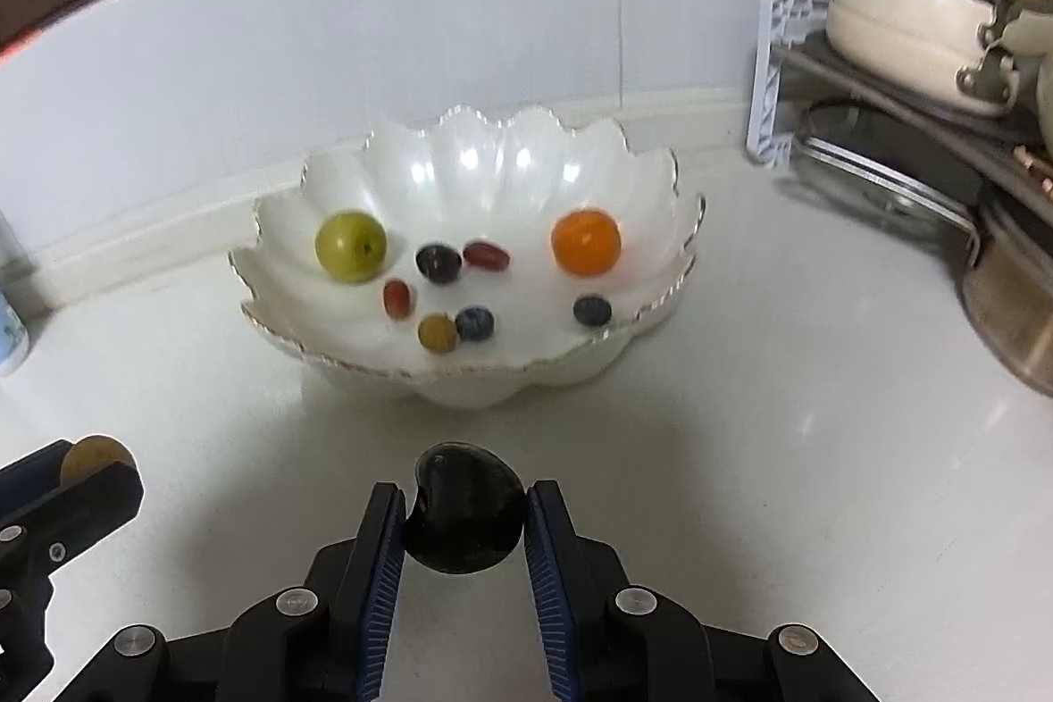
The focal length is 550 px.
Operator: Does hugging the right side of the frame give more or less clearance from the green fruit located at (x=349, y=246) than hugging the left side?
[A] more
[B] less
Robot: A
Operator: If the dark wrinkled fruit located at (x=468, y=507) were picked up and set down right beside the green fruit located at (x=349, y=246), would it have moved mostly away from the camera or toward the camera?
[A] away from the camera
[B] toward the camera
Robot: A
